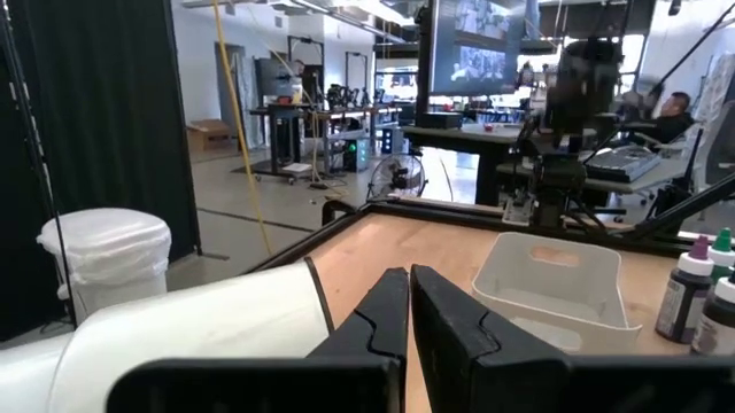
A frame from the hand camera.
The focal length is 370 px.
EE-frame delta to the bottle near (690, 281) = 0.322 m to the right, then 0.145 m down, then 0.239 m forward.
